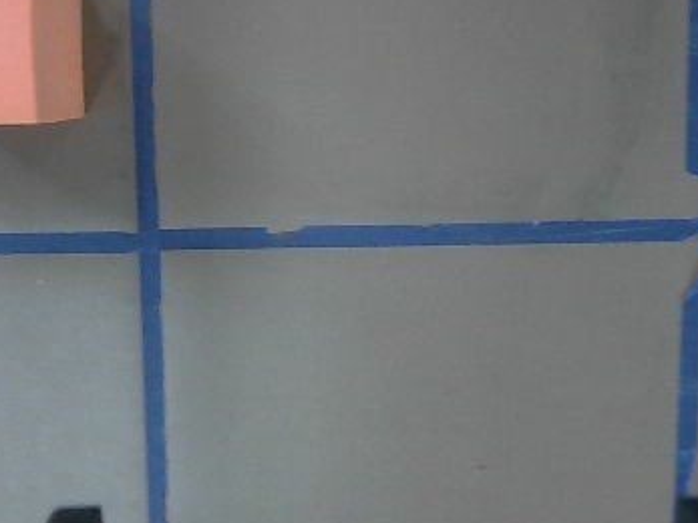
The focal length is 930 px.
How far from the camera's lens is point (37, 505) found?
0.457 meters

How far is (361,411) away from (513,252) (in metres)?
0.103

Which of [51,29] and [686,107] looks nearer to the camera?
[51,29]

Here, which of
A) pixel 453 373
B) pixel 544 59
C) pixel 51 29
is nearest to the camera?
pixel 51 29

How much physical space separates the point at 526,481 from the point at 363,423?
8.1 centimetres

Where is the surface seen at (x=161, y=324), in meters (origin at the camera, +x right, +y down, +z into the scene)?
(-0.087, 0.029, 0.435)

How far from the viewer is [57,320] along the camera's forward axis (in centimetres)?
43.6

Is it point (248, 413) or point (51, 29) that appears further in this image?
point (248, 413)

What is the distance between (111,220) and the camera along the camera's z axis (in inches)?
16.73

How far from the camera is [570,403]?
1.437 feet

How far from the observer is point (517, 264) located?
424 millimetres

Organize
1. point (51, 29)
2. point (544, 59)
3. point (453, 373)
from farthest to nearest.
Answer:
1. point (453, 373)
2. point (544, 59)
3. point (51, 29)

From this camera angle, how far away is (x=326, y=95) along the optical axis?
1.344 ft

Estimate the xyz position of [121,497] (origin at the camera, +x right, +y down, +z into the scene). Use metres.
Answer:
(-0.109, 0.113, 0.455)

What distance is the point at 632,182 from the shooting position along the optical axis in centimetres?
41.5

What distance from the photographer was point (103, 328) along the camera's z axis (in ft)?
1.431

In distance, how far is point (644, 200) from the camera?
1.366 ft

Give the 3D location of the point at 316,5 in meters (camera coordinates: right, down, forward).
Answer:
(-0.014, -0.113, 0.401)

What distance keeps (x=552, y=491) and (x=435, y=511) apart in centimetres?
5.5

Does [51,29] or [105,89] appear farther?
[105,89]

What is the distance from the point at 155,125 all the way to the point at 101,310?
0.091 metres

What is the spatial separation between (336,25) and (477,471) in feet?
0.710

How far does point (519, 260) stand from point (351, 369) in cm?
9.2
